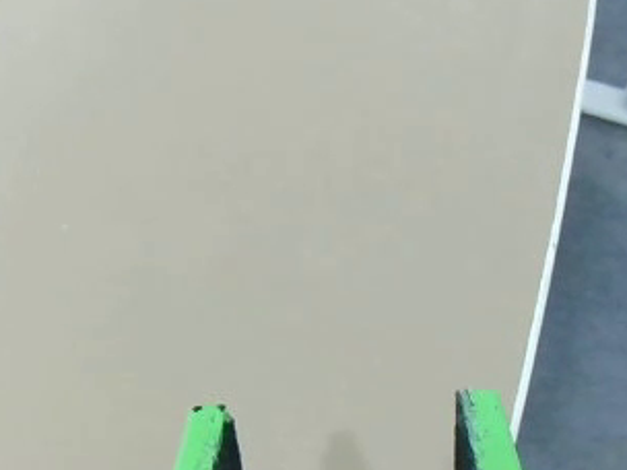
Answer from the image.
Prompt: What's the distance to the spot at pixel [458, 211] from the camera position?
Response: The range from the camera to the spot at pixel [458, 211] is 255 millimetres.

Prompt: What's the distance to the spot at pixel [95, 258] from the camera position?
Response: The range from the camera to the spot at pixel [95, 258] is 270 millimetres.

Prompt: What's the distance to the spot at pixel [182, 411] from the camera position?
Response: The range from the camera to the spot at pixel [182, 411] is 247 millimetres.

